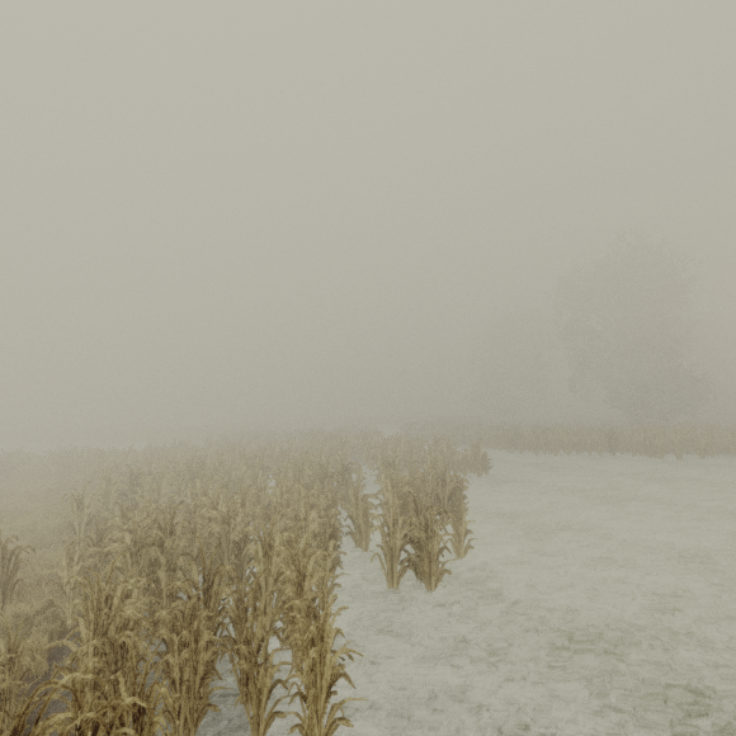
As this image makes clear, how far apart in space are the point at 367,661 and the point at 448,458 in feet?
49.9

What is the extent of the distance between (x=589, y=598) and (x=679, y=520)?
277 inches

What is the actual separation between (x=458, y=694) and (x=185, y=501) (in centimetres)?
1064

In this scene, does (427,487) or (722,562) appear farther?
(427,487)

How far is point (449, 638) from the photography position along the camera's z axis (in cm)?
681

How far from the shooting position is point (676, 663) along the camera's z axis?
6.04m

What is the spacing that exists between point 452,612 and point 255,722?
4.19m

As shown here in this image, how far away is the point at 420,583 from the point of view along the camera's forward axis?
859 centimetres

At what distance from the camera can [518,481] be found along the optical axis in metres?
19.0

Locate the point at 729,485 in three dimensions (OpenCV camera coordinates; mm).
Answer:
(15325, 5007, 16861)

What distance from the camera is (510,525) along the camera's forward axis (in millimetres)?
12687

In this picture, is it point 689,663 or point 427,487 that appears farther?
point 427,487

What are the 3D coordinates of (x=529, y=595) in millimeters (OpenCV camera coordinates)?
(3321, 4677, 8230)

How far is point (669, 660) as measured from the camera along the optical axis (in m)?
6.11

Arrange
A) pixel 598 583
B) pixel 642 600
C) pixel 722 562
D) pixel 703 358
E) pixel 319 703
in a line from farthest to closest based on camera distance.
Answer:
pixel 703 358, pixel 722 562, pixel 598 583, pixel 642 600, pixel 319 703

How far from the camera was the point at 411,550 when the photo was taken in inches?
430

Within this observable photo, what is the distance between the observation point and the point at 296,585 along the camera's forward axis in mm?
6150

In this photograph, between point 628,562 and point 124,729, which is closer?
point 124,729

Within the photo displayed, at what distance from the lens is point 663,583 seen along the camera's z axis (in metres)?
8.60

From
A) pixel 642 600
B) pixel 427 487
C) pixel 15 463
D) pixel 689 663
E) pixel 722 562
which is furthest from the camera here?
pixel 15 463

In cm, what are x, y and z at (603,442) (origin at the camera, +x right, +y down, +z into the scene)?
(1609, 511, 2733)

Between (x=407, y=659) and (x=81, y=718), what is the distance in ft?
15.0
